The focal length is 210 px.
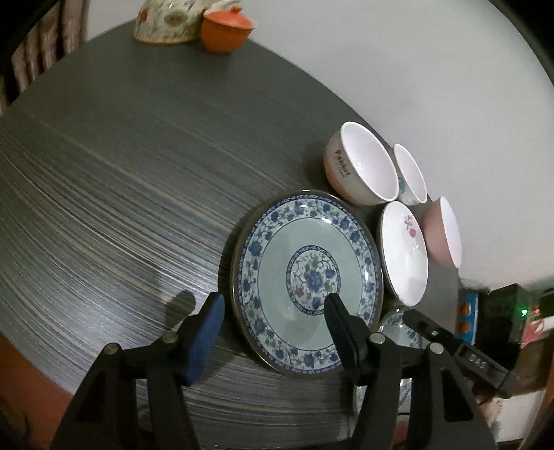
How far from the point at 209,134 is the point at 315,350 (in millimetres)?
274

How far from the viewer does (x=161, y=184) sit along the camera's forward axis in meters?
0.190

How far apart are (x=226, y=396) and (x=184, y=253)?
144mm

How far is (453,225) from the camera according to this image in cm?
37.6

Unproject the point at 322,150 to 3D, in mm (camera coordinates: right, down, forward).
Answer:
(78, -141, 321)

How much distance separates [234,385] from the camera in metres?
0.166

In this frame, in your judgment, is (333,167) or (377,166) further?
(377,166)

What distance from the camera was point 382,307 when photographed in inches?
10.87

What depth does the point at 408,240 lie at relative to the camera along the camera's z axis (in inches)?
13.53

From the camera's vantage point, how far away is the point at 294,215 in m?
0.224

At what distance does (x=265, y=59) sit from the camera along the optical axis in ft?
1.065

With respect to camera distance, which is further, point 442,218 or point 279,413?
point 442,218

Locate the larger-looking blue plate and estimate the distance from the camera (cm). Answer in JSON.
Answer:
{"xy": [308, 277], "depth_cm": 22.3}

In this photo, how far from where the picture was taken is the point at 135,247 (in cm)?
16.6

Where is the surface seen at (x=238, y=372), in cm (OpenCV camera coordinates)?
(-3.4, 12.7, 17.2)

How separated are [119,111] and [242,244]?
0.752ft

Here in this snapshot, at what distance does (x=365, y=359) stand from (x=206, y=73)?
1.265 feet

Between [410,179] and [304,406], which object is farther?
[410,179]
